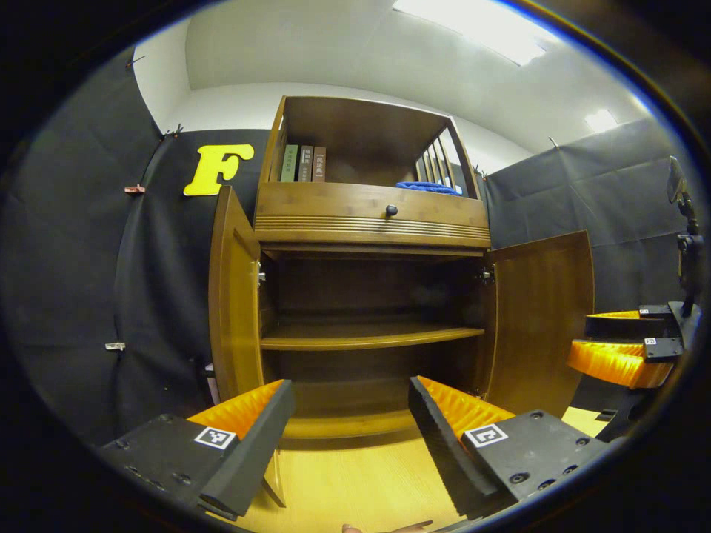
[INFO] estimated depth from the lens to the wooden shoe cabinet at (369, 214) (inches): 19.2
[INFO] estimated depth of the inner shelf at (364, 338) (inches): 19.7
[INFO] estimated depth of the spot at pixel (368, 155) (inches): 36.1
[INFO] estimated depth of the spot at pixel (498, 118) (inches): 68.6
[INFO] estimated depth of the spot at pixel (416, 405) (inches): 4.6
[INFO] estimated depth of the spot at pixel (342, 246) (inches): 18.7
